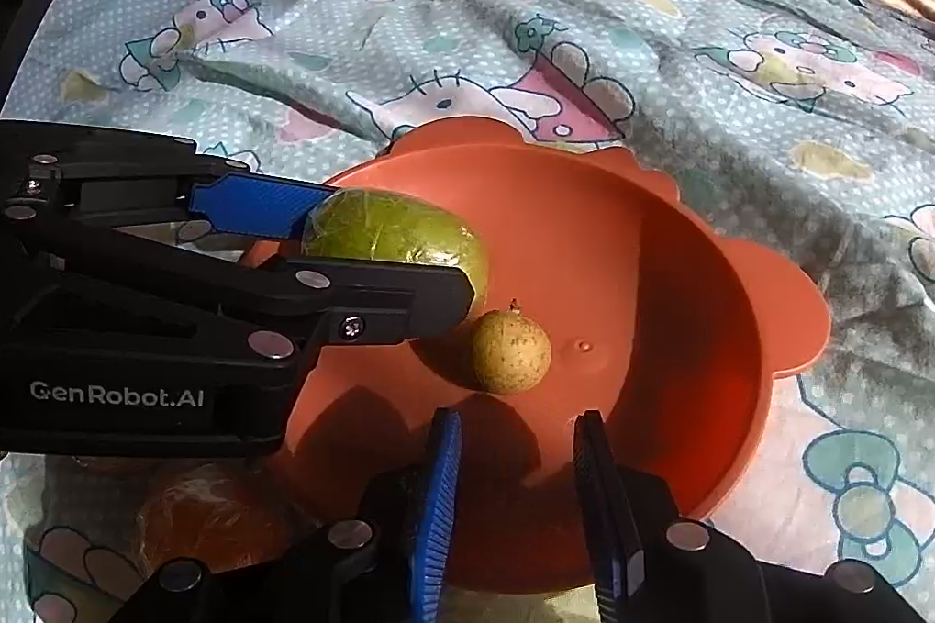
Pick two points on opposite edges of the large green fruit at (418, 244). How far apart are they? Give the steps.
Real size ≈ 5.3 cm
Edges: (312, 211), (487, 266)
Apparent size = √((487 - 312)² + (266 - 211)²) = 183 px
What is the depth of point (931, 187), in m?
0.194
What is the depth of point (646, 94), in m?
0.201
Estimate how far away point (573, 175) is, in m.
0.185
